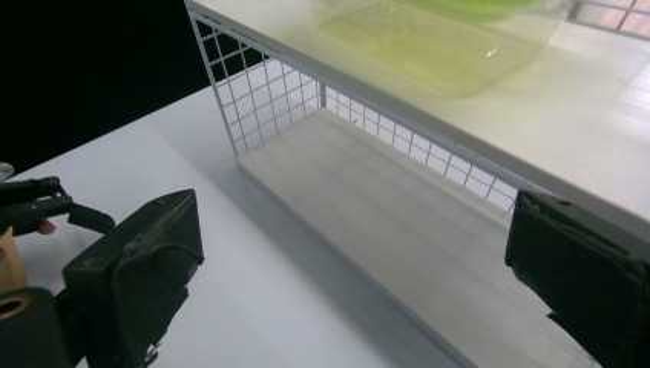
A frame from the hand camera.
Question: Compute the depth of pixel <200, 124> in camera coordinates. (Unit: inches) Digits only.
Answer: 19.4

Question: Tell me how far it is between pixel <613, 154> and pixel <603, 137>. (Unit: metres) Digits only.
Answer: 0.010

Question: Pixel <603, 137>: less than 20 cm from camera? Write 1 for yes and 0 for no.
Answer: 1

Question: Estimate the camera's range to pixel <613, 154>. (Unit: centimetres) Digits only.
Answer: 13.5

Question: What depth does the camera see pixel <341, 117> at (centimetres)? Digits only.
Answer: 46.2

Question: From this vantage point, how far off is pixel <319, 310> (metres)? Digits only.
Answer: 0.299

